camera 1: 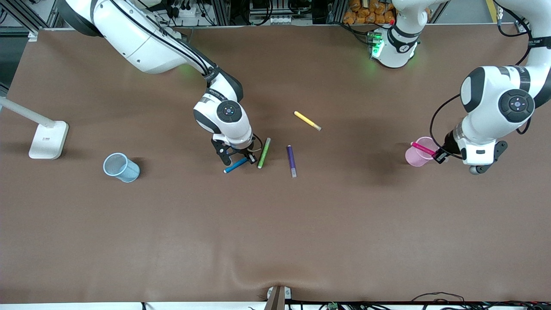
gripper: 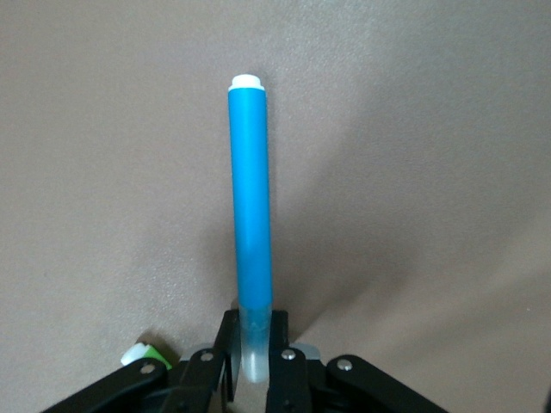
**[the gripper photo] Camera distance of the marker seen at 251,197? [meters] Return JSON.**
{"result_m": 0.130}

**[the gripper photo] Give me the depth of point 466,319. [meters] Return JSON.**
{"result_m": 0.153}

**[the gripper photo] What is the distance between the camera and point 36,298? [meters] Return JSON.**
{"result_m": 0.161}

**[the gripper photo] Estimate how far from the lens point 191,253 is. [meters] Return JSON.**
{"result_m": 0.154}

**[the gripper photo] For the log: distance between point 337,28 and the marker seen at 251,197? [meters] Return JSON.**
{"result_m": 0.080}

